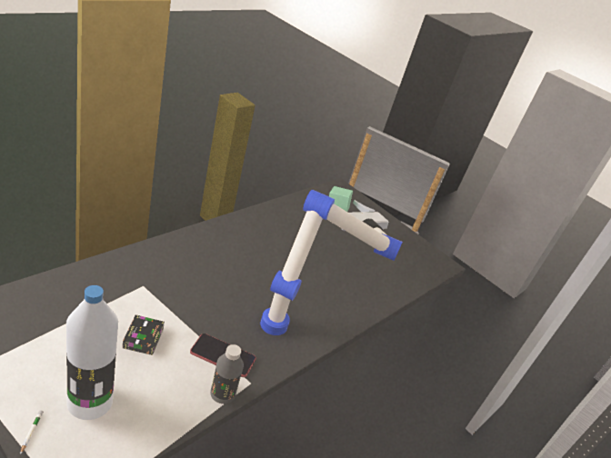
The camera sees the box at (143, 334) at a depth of 4.2 ft.
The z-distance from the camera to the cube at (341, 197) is 5.4 ft.
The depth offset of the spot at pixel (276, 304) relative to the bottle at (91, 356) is 1.2 ft.
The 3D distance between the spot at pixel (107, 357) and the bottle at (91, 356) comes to 0.1 ft.
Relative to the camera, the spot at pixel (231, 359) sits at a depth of 3.8 ft.
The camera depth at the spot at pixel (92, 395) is 3.5 ft.
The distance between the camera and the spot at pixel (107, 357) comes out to 3.4 ft.
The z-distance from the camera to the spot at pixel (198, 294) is 4.8 ft.
